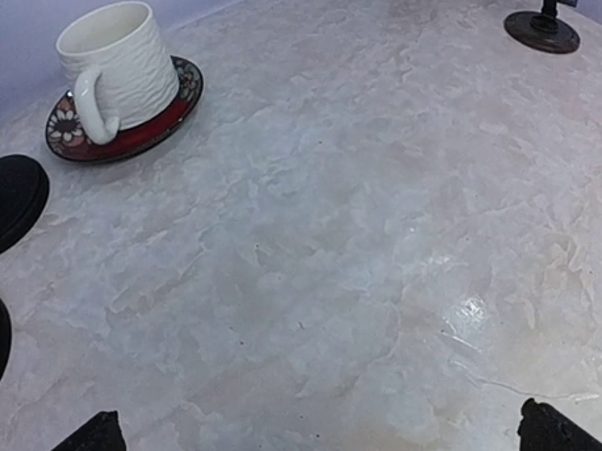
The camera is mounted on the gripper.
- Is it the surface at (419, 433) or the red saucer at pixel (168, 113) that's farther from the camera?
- The farther one is the red saucer at pixel (168, 113).
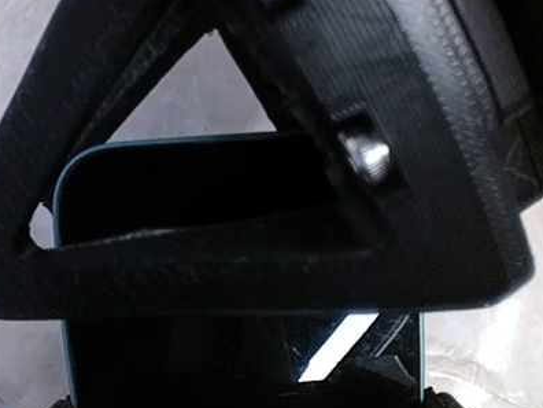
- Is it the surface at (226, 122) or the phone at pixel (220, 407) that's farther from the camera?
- The farther one is the surface at (226, 122).
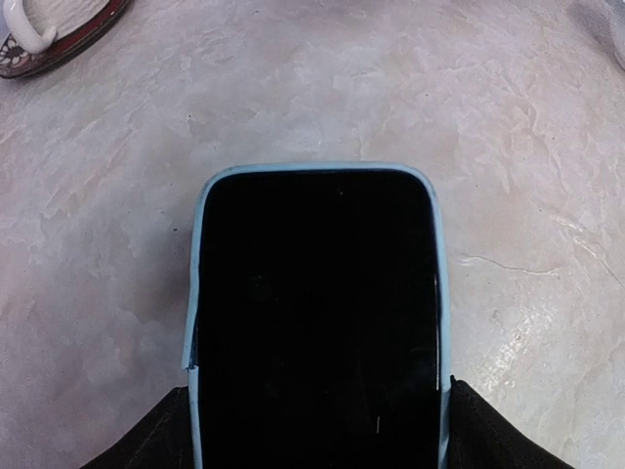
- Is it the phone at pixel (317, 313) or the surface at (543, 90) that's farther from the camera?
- The farther one is the surface at (543, 90).
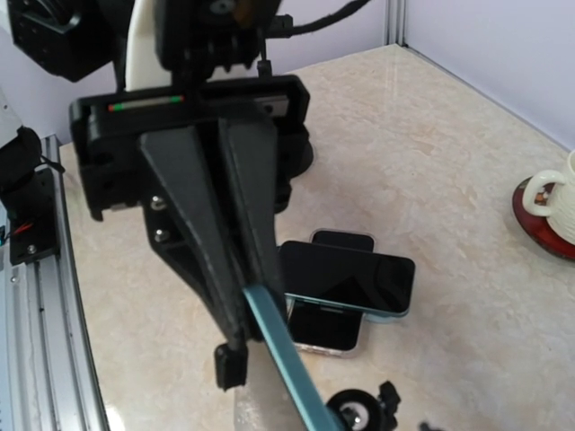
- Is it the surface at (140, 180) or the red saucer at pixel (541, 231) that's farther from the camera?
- The farther one is the red saucer at pixel (541, 231).
